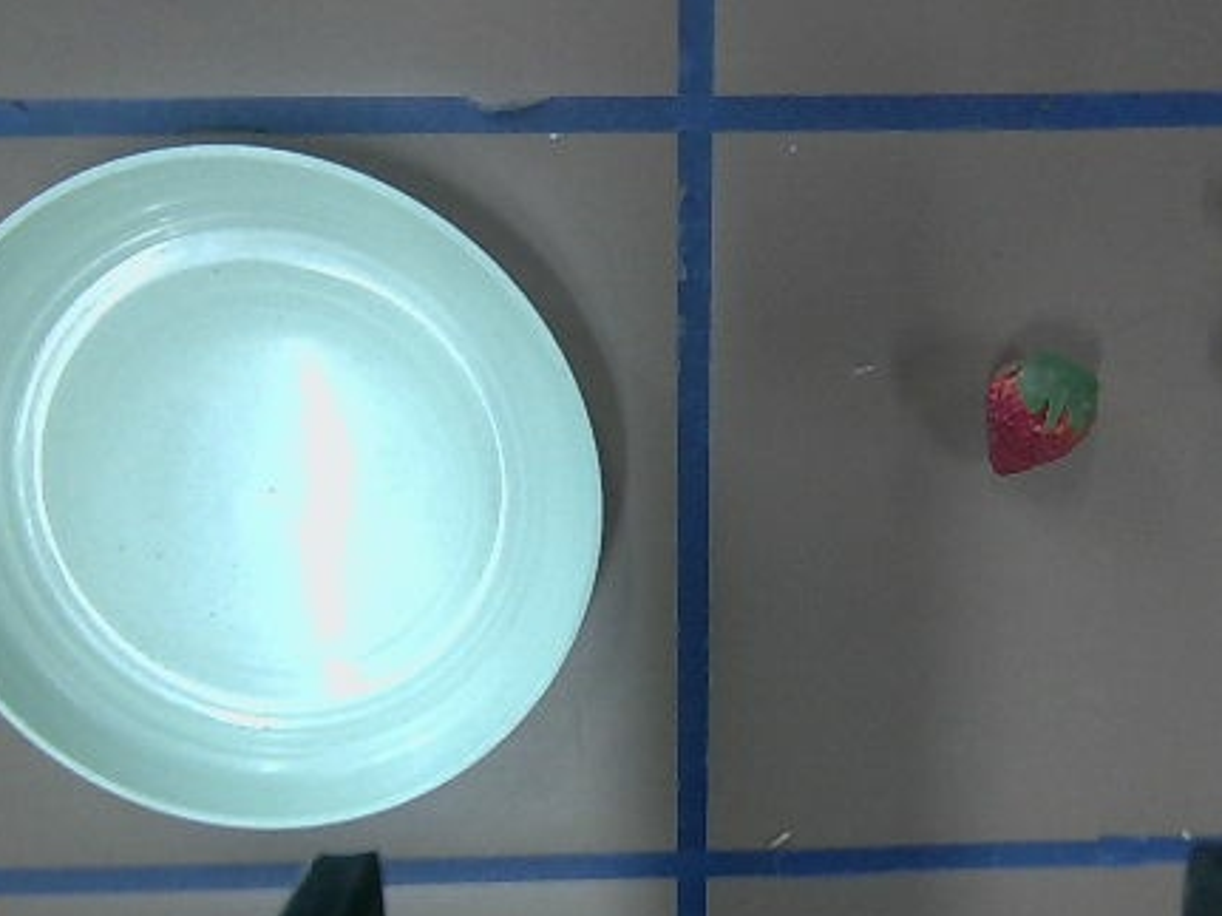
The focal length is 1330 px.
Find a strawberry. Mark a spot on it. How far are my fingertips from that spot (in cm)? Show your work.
Where the fingertips would meet: at (781, 883), depth ≈ 15.9 cm
Strawberry: at (1044, 395), depth ≈ 37.3 cm
Forward = object depth - fingertip depth = 37.3 - 15.9 = 21.4 cm
Right of the fingertips ≈ 8.9 cm
Down from the fingertips ≈ -8.5 cm
Straight-line distance = √(forward² + right² + down²) = √(21.4² + 8.9² + (-8.5)²) = 24.7 cm
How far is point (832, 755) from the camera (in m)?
0.432
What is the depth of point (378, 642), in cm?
40.7
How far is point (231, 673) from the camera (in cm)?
40.8
